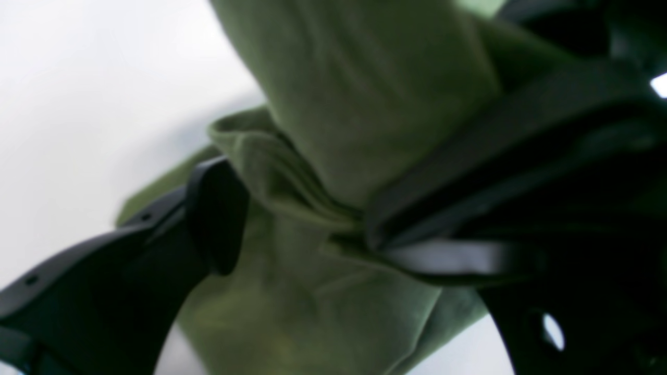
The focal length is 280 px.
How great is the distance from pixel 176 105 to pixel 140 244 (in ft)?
0.38

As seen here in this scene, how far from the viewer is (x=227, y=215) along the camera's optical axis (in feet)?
0.29

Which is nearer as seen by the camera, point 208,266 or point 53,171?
point 208,266

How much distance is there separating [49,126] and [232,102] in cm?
10.3

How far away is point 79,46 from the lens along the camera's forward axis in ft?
0.52

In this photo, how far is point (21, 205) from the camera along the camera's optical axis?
5.88 inches

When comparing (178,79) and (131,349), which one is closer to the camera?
(131,349)

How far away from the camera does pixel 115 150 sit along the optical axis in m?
0.15

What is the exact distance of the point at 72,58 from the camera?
0.518 feet

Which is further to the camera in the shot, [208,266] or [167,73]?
[167,73]

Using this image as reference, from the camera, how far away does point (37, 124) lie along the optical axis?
15.4 centimetres

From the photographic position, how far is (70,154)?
15.2 cm

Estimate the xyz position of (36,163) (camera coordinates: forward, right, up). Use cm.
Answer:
(15.2, -16.6, 1.5)

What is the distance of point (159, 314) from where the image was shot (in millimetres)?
70

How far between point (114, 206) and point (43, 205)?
0.131 feet

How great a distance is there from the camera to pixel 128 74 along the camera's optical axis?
157 mm

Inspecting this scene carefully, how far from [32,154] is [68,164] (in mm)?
23

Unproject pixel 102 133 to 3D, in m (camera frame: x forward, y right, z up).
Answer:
(0.153, -0.129, 0.031)

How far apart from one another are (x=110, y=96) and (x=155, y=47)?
37mm

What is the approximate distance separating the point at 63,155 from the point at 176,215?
0.14 m

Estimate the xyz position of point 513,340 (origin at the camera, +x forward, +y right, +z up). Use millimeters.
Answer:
(71, 44, -38)
